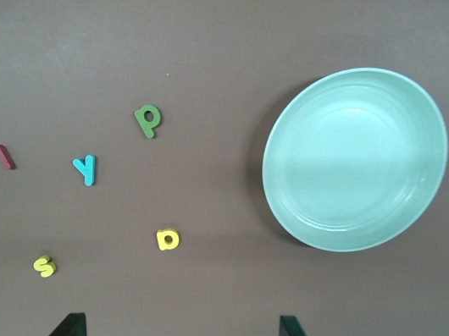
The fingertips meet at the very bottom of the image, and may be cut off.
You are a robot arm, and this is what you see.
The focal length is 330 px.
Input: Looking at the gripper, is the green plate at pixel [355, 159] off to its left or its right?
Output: Right
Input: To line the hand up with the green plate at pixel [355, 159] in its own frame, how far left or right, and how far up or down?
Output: 17.9 cm to the right / 8.5 cm up
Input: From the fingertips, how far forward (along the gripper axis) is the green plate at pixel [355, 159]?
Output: 21.3 cm
